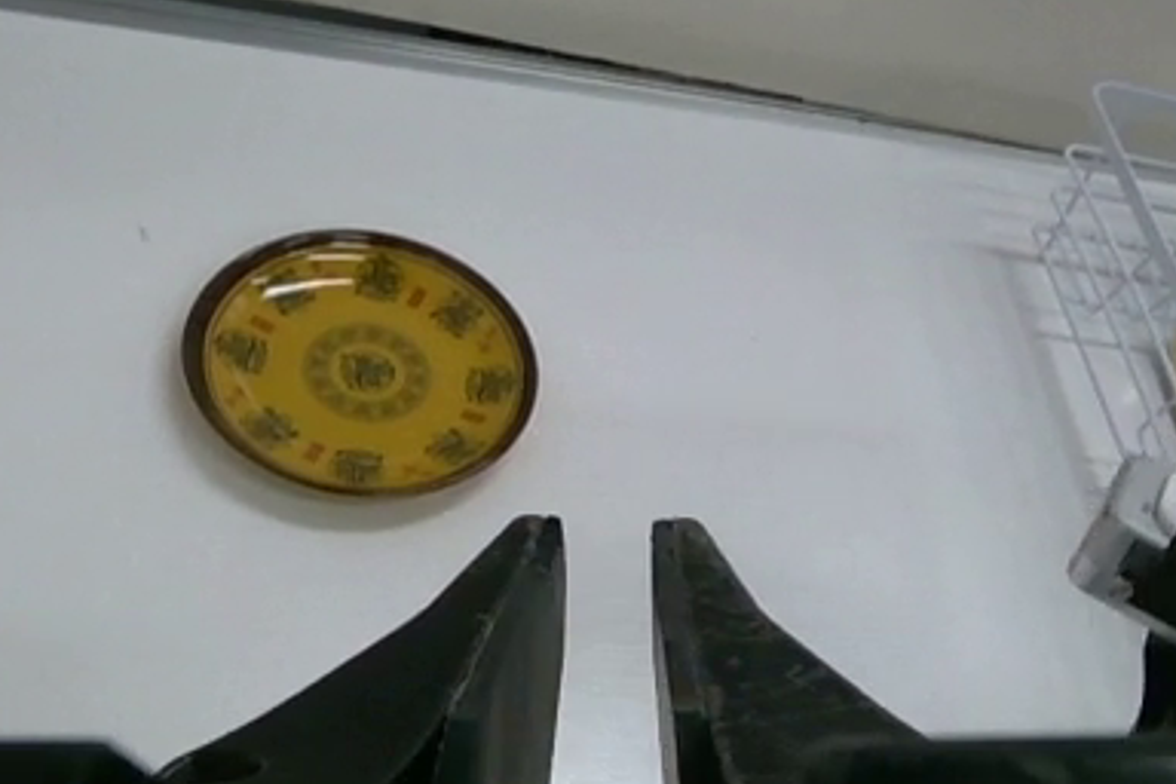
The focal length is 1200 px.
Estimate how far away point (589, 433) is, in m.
0.532
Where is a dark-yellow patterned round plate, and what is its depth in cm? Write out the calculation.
Position in the image: (356, 359)
Edges: (185, 362), (534, 362)
Size in pixels = 534 - 185 = 349 px
Actual size ≈ 14.3 cm
Depth = focal length · actual size / size in pixels = 1200 · 14.3 / 349 = 49.2 cm
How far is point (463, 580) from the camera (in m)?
0.117
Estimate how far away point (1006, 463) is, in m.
0.604
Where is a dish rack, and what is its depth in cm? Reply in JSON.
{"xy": [1125, 289], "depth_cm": 73.1}
